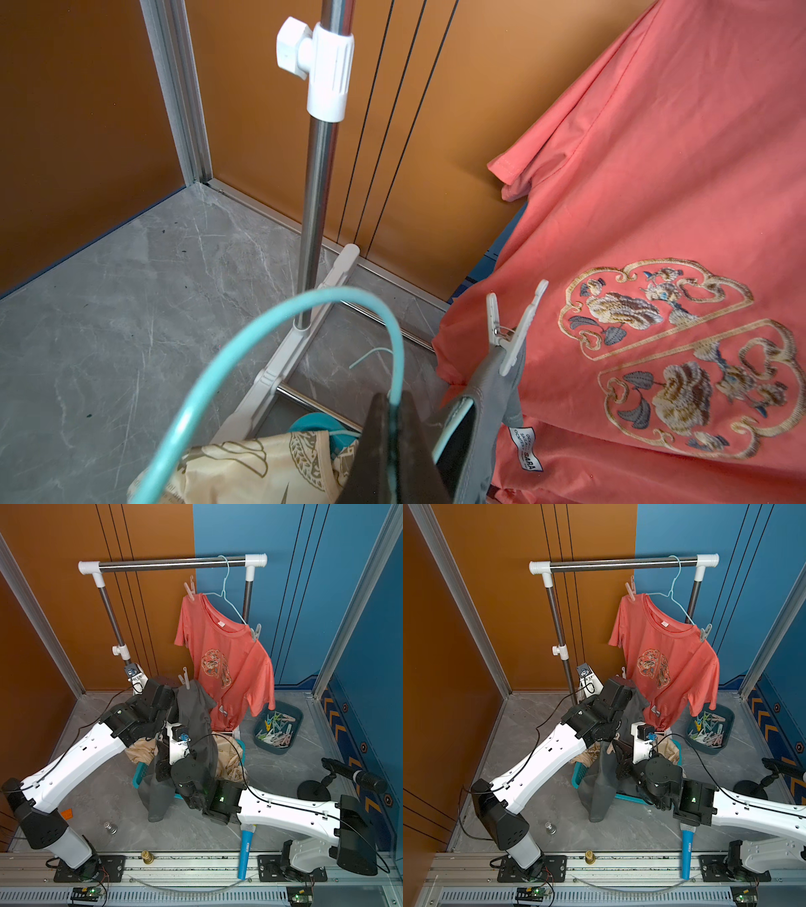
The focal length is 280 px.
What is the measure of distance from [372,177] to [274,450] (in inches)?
15.11

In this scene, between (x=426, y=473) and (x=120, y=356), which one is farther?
(x=120, y=356)

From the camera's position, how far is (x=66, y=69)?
361 mm

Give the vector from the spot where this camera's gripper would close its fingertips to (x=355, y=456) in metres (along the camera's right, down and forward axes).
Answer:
(-0.009, -0.003, -0.028)

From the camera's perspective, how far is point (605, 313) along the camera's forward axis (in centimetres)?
25.6

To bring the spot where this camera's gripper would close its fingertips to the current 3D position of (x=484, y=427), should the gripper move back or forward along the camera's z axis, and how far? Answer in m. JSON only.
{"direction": "forward", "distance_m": 0.074}

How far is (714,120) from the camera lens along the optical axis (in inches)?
7.64

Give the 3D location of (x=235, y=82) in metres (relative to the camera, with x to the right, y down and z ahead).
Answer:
(-0.270, -0.263, 0.479)

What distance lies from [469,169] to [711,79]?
257mm

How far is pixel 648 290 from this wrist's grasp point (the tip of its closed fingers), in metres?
0.247

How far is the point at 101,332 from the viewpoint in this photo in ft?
1.258

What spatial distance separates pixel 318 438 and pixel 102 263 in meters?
0.439

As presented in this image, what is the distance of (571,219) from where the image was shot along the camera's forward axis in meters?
0.281

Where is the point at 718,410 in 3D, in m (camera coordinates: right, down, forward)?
(0.222, 0.105, 0.193)

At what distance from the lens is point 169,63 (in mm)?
463

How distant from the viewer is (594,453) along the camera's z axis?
27.0cm

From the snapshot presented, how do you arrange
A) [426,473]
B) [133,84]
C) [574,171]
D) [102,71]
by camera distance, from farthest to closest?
[133,84] → [102,71] → [574,171] → [426,473]

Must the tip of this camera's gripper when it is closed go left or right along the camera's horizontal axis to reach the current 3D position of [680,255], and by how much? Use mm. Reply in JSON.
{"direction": "right", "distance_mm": 213}

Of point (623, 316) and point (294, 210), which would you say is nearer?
point (623, 316)

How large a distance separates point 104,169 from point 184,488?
476mm

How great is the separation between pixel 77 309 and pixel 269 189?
1.119 ft

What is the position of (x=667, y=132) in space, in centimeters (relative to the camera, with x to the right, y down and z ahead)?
(21.0, -8.3, 21.6)

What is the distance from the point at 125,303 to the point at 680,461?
64.9cm

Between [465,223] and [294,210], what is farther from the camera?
[294,210]

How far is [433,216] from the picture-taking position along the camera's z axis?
19.91 inches

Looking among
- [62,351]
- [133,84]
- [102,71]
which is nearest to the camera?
[62,351]

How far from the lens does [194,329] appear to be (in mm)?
420
